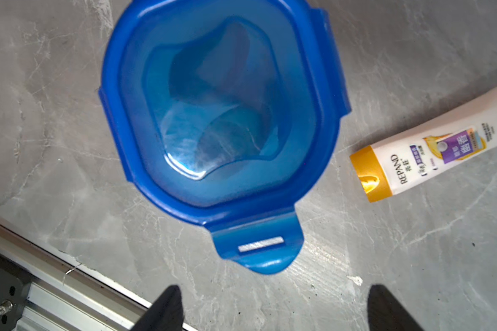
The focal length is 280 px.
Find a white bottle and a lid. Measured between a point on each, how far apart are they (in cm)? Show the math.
White bottle: at (411, 156), depth ≈ 20.9 cm
Lid: at (189, 140), depth ≈ 10.2 cm
Difference across the image ≈ 13.2 cm
Depth difference = 20.9 − 10.2 = 10.7 cm
Distance = √(difference across the image² + depth difference²) = √(13.2² + 10.7²) = 17.0 cm
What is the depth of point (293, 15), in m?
0.09
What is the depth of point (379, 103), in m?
0.23
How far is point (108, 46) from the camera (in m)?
0.10
